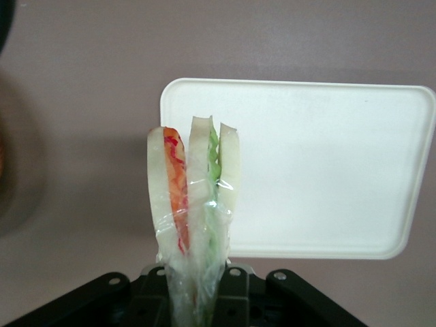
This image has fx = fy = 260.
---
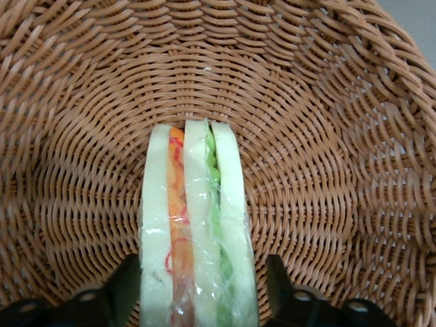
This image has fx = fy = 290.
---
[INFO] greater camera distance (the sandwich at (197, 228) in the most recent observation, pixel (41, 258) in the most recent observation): Pixel (41, 258) in the most recent observation
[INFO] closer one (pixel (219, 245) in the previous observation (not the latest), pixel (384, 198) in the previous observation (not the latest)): Pixel (219, 245) in the previous observation (not the latest)
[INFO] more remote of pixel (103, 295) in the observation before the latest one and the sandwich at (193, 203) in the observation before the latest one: The sandwich at (193, 203) in the observation before the latest one
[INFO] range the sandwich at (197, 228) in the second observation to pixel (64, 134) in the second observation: 4.8 inches
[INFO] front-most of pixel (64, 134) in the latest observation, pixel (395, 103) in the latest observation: Pixel (395, 103) in the latest observation
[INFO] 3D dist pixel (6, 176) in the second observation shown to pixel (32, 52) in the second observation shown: 3.0 inches
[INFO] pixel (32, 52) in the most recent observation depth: 6.4 inches
